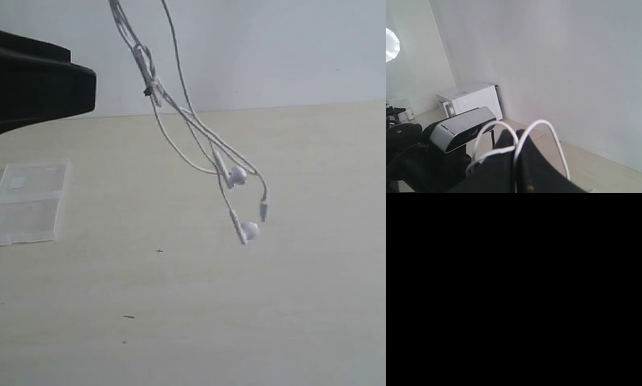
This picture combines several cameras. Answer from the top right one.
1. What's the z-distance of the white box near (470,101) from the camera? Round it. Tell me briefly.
About 122 centimeters from the camera.
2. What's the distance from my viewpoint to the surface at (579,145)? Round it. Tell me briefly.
Around 86 centimeters.
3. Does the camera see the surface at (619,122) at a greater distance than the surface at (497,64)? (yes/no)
no
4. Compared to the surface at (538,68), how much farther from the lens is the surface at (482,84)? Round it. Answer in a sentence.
It's 48 centimeters farther away.
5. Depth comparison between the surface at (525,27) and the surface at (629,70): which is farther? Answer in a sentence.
That's the surface at (525,27).
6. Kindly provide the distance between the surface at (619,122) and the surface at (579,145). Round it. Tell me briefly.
Roughly 25 centimeters in a straight line.
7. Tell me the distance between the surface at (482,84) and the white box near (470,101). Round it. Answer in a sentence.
That's roughly 22 centimeters.
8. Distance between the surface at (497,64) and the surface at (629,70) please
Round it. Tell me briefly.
Just about 78 centimeters.
